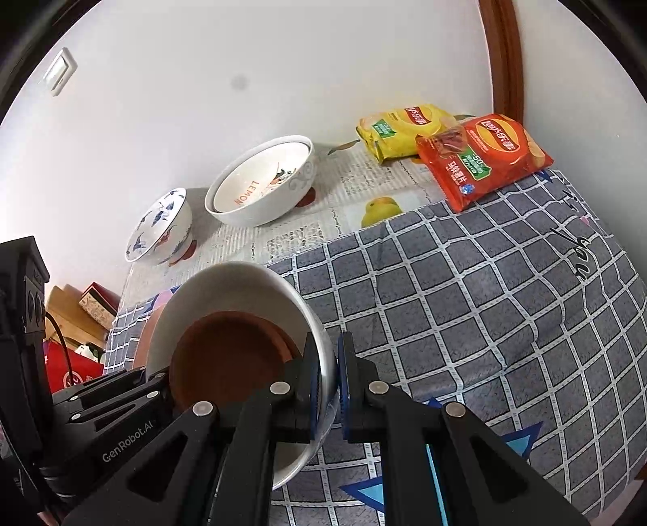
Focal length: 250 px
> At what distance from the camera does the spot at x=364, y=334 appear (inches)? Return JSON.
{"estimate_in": 9.0}
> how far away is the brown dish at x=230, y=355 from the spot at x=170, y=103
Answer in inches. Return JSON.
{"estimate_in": 18.2}
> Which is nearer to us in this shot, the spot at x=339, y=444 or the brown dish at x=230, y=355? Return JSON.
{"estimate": "brown dish at x=230, y=355"}
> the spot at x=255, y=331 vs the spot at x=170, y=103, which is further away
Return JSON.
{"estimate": "spot at x=170, y=103"}
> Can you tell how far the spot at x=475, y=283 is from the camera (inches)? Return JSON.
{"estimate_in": 8.4}
